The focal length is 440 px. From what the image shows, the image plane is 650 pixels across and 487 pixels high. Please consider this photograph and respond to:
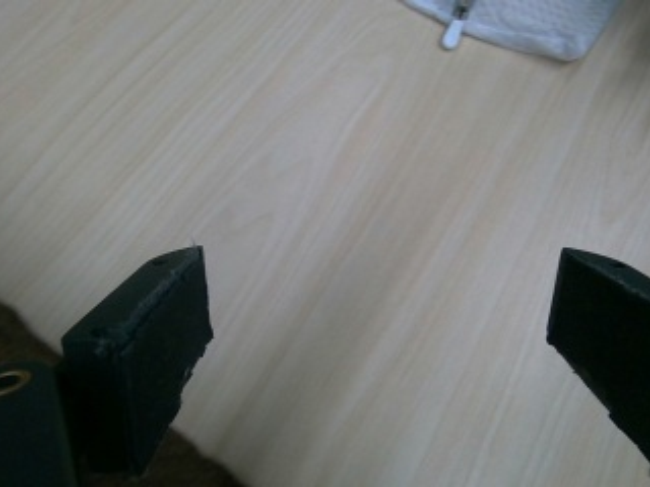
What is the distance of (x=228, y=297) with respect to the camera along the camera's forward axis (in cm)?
23.4

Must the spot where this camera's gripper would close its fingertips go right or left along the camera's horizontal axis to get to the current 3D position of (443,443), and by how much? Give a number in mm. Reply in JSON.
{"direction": "right", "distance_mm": 44}

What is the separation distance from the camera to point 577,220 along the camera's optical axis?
0.25m

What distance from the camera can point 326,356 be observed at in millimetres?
225

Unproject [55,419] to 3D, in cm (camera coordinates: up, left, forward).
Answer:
(-2.2, 3.3, 5.5)

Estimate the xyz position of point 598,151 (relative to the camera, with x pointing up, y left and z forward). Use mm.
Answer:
(57, -169, 264)

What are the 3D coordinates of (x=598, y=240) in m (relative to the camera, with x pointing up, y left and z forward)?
(0.002, -0.156, 0.245)

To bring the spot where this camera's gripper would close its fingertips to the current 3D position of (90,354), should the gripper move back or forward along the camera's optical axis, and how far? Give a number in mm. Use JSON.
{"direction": "back", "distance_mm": 50}

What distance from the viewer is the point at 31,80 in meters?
0.28

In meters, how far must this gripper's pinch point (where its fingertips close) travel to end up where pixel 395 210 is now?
0.14

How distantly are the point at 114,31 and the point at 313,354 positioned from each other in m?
0.25

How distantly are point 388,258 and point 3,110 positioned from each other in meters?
0.25

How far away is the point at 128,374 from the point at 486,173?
0.24m

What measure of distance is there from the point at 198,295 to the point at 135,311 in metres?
0.02

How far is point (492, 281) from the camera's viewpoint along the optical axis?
23.7cm

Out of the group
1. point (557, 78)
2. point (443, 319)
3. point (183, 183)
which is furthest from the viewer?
point (557, 78)

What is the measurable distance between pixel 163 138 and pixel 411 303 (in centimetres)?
17.3

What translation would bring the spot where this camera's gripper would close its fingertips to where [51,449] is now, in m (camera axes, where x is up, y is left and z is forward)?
(-0.016, 0.045, -0.062)

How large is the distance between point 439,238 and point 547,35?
0.542 feet

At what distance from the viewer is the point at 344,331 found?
9.00 inches

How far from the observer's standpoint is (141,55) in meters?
0.29

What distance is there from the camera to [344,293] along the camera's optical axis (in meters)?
0.23

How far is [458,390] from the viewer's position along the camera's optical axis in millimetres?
219

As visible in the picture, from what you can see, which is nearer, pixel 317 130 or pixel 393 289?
pixel 393 289

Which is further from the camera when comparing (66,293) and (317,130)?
(317,130)

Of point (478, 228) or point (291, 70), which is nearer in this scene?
point (478, 228)

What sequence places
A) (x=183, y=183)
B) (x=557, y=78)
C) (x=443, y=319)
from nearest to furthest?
(x=443, y=319), (x=183, y=183), (x=557, y=78)
